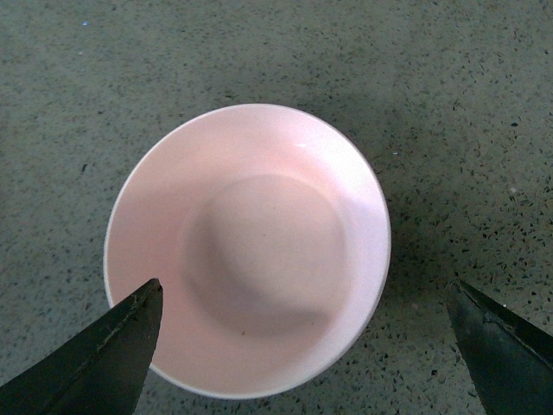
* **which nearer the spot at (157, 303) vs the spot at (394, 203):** the spot at (157, 303)
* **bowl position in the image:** (251, 251)
